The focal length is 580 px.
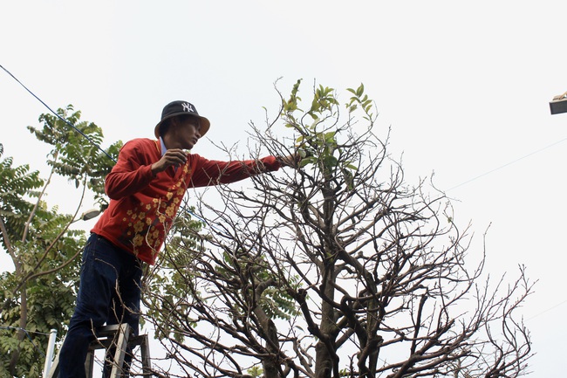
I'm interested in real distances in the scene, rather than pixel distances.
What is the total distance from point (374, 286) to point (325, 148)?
1164 millimetres

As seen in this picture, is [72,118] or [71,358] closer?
[71,358]

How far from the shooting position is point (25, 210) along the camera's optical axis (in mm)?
10133

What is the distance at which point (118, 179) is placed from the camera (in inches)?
160

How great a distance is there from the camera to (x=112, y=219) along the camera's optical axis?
14.2ft

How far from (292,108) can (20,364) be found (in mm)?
6547

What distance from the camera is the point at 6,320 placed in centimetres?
926

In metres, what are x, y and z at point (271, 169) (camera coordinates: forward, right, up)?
(4.83, -0.10, 0.16)

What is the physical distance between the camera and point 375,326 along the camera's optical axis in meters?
3.67

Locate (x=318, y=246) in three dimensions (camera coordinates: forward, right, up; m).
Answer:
(4.07, 0.25, -0.41)

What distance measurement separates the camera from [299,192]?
4.41 meters

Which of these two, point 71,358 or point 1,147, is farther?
point 1,147

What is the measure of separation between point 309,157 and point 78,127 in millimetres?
6011

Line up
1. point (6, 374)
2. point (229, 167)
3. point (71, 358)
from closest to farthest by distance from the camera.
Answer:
1. point (71, 358)
2. point (229, 167)
3. point (6, 374)

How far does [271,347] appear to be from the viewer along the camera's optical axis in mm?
3980

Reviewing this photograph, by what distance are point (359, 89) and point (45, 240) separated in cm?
657

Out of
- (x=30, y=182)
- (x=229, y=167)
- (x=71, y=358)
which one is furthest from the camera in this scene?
(x=30, y=182)

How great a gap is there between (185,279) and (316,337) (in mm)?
1081

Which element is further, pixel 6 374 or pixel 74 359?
pixel 6 374

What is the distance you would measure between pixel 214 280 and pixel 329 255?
855 millimetres

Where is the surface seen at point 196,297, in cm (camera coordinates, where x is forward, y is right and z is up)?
(389, -59, -73)

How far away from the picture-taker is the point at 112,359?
420 centimetres

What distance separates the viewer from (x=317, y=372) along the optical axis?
13.6 feet
